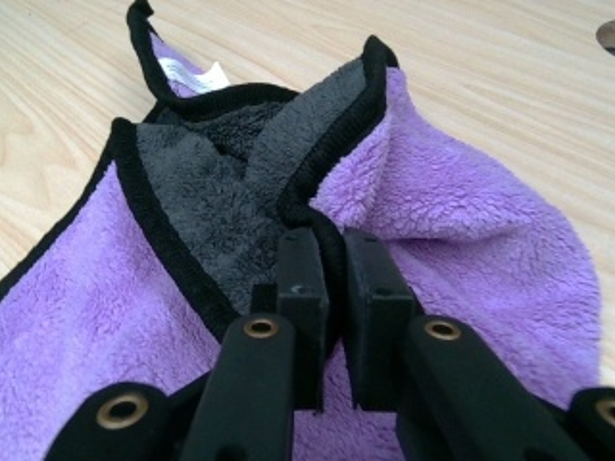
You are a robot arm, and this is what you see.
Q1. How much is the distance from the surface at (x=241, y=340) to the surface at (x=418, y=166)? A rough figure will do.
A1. 10 centimetres

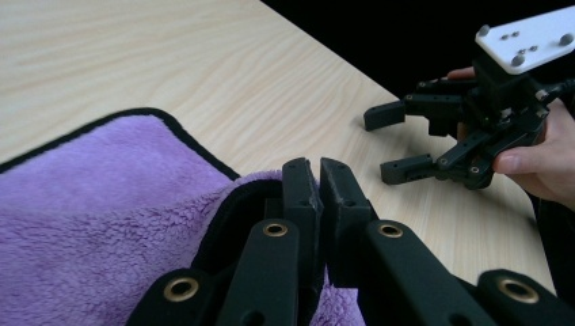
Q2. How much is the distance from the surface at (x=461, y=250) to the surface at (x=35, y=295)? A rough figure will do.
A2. 28 centimetres

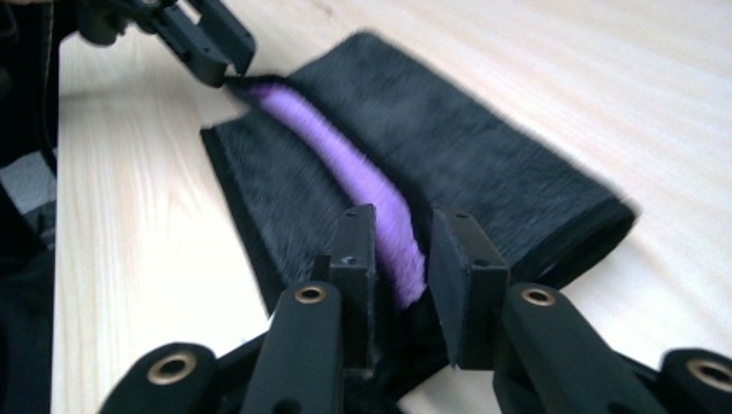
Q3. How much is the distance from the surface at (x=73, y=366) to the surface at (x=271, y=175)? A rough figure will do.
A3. 12 centimetres

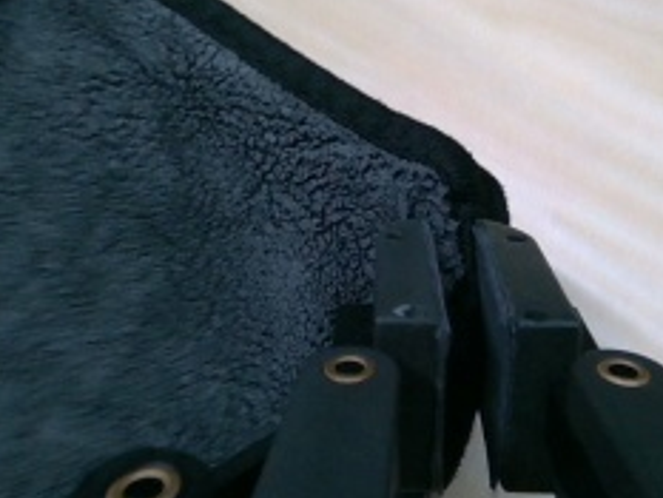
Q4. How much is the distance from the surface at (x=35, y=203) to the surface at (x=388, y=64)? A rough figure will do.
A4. 13 centimetres

